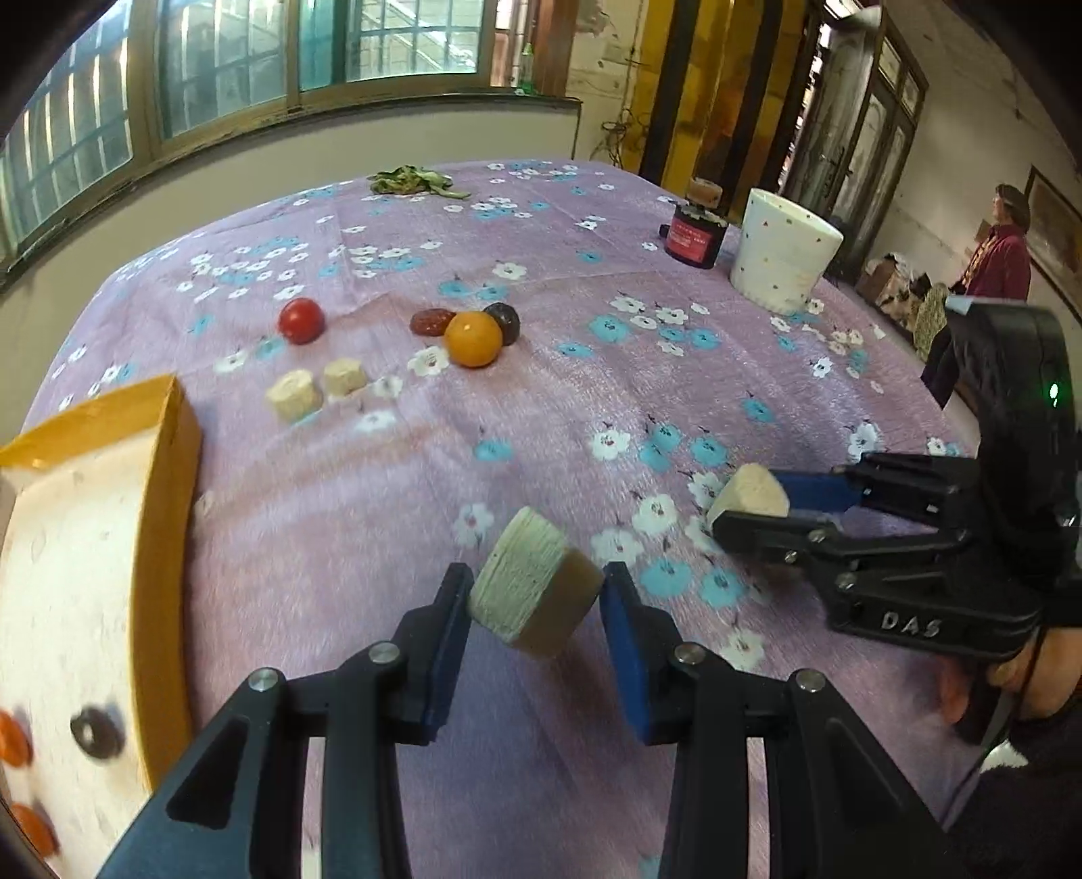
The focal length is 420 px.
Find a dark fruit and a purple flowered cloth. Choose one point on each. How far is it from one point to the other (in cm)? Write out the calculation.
Dark fruit: pixel (505, 316), depth ≈ 23.3 cm
Purple flowered cloth: pixel (644, 379), depth ≈ 24.4 cm
Difference across the image ≈ 9.1 cm
Depth difference = 24.4 − 23.3 = 1.1 cm
Total distance = √(difference across the image² + depth difference²) = √(9.1² + 1.1²) = 9.2 cm
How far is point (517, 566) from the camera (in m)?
0.100
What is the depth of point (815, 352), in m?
0.299
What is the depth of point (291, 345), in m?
0.237
